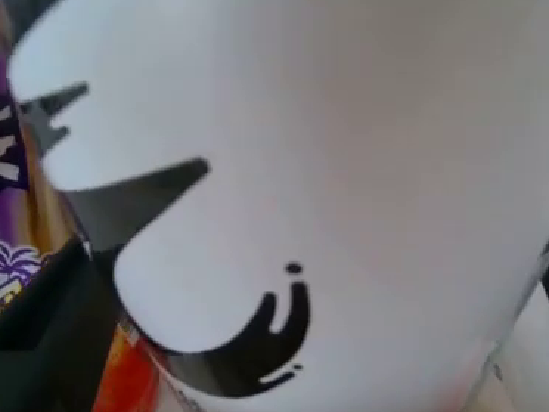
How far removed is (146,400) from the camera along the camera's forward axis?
17.3 cm

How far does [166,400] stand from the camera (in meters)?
0.182

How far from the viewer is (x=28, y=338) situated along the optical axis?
81mm

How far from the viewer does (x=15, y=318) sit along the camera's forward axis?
81mm

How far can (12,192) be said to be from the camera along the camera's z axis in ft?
0.372

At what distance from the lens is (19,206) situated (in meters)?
0.116

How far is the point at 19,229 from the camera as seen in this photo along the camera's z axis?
118 millimetres

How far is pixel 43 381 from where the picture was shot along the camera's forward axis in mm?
72
